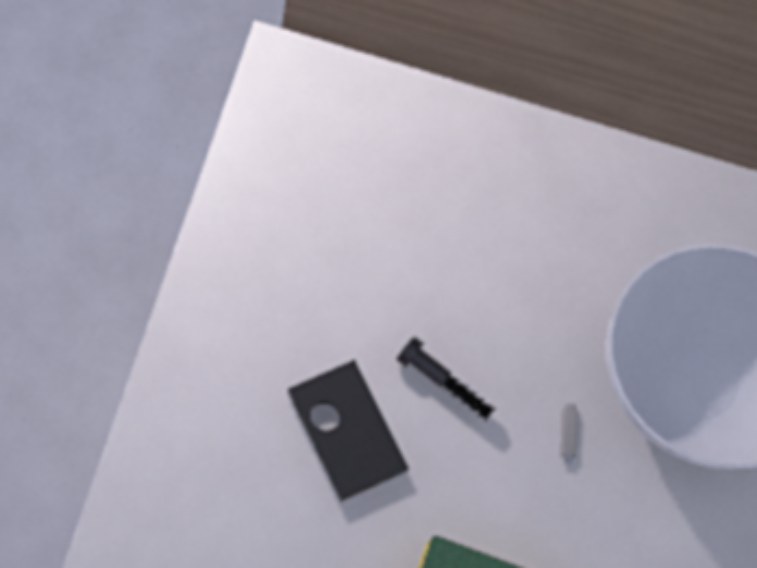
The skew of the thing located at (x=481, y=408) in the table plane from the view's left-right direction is 38°.
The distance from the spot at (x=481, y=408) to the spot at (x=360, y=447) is 9.9 centimetres.
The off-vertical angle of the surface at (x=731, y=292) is 35°.
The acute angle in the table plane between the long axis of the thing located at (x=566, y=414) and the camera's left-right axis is 86°.
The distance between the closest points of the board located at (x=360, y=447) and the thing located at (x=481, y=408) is 2.9 centimetres.
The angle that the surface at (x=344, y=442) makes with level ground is 0°.
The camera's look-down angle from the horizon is 69°.
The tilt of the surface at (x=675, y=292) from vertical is 38°.
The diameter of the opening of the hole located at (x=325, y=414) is 2.3 centimetres.
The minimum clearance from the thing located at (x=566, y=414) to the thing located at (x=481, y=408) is 5.3 centimetres.
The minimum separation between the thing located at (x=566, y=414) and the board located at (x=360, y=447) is 11.9 centimetres.
